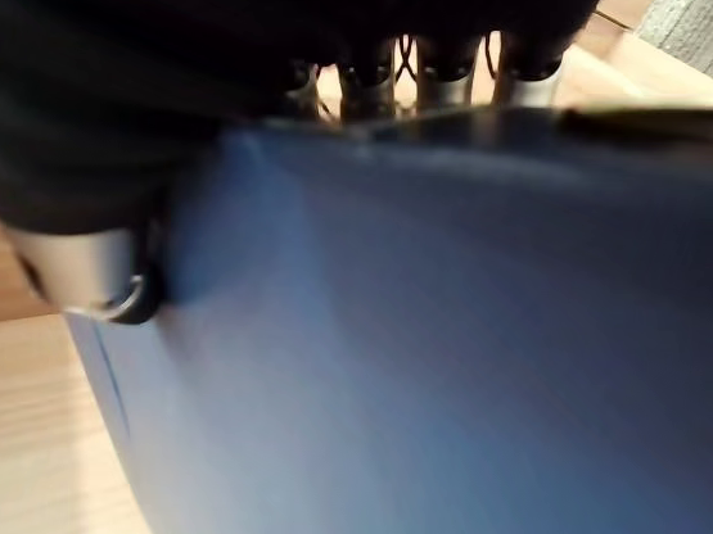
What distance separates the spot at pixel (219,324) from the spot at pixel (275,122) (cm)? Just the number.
4.5
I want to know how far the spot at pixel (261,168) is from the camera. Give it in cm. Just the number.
6.5
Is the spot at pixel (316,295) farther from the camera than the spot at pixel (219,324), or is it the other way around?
spot at pixel (219,324)
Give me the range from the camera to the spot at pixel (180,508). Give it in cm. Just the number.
13.6
